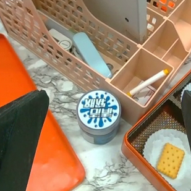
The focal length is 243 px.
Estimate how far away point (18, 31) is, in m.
0.437
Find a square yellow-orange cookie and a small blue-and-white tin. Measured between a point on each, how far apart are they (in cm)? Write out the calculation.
Square yellow-orange cookie: at (170, 160), depth ≈ 36.7 cm
Small blue-and-white tin: at (98, 113), depth ≈ 34.0 cm
Offset across the image ≈ 13.1 cm
Depth offset = 36.7 - 34.0 = 2.7 cm
Straight-line distance = √(offset across the image² + depth offset²) = √(13.1² + 2.7²) = 13.4 cm
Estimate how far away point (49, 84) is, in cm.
43.2
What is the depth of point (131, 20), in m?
0.368
